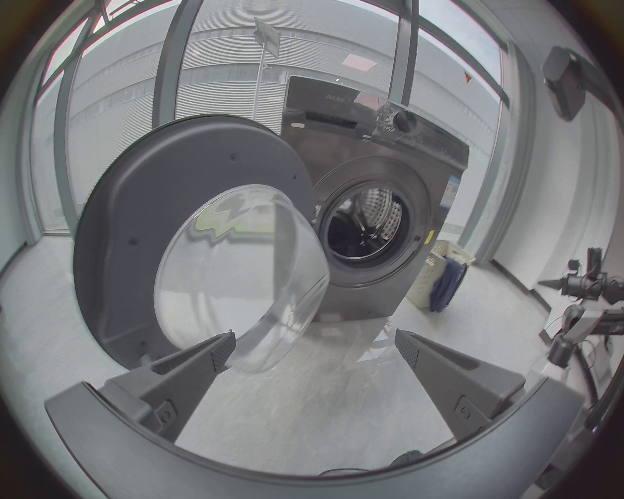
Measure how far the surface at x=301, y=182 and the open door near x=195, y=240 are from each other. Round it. approximately 21cm
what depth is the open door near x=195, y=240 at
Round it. approximately 16cm
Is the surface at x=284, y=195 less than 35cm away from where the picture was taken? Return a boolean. true
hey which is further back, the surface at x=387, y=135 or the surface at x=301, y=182 the surface at x=387, y=135
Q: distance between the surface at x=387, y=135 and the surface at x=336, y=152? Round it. approximately 14cm
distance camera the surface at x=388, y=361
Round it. approximately 59cm
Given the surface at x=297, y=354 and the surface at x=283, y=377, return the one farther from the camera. the surface at x=297, y=354
